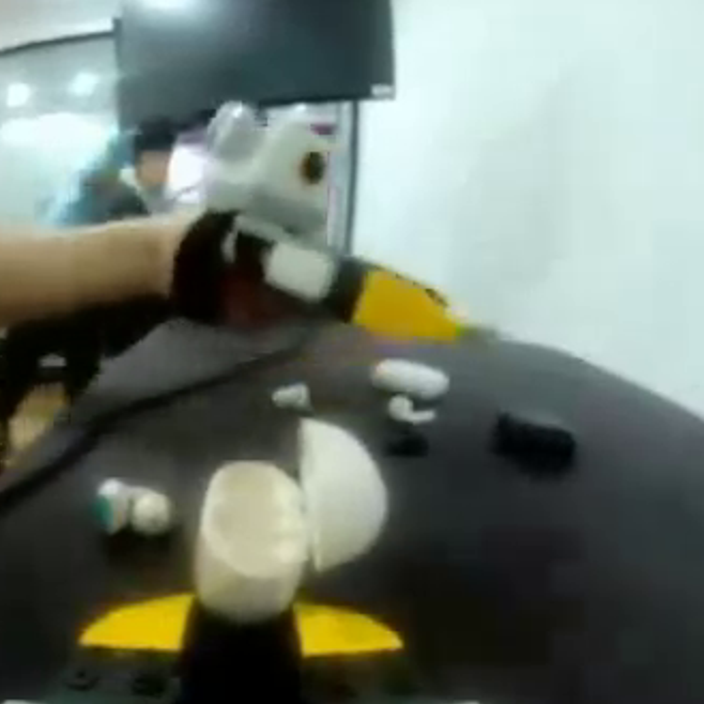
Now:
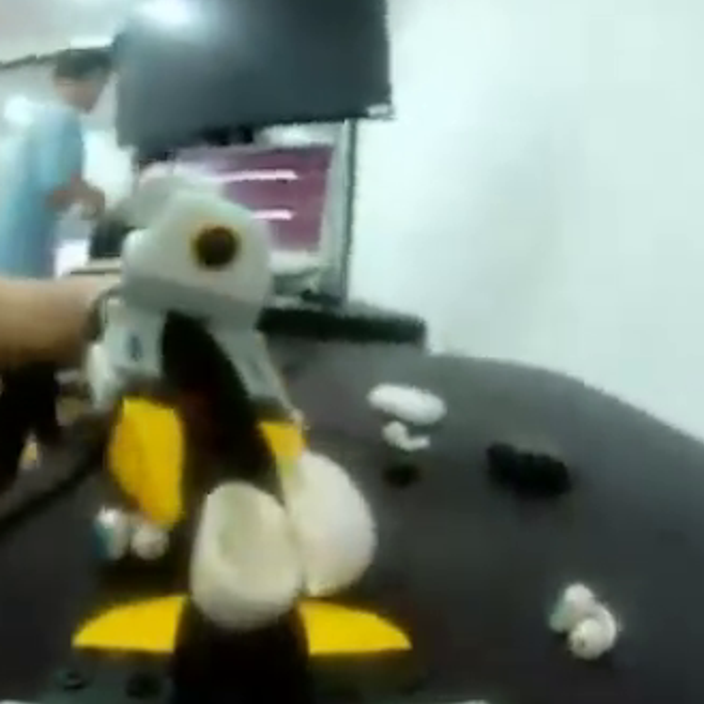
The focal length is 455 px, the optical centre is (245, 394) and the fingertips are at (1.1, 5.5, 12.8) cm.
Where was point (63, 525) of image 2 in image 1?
[62, 498]
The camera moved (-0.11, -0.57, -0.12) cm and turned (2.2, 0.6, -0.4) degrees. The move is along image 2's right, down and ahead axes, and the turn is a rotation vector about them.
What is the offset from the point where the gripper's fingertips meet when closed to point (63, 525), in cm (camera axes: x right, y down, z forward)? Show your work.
In image 1: (62, 498)
Lens distortion: too large to triangulate
Depth by eye ≈ 17.8 cm
Right of the camera ≈ -7.8 cm
Down from the camera ≈ 5.6 cm
From the fingertips = (right, down, depth) - fingertips = (-7.8, 5.6, 17.8) - (1.1, 5.5, 12.8) = (-8.9, 0.1, 5.0) cm
Between the fingers? no
